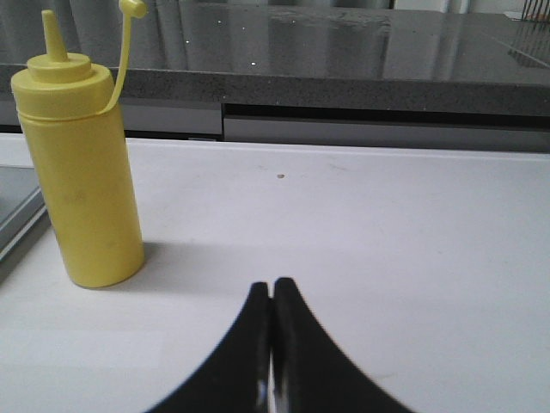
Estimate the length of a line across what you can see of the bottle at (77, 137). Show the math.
Actual size: about 17.3 cm
Opposite edges: (76, 283), (78, 53)
Size in pixels = sqrt((78 - 76)^2 + (283 - 53)^2) = 230 px
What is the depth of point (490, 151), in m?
0.579
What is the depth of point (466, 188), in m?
0.487
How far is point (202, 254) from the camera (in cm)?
37.9
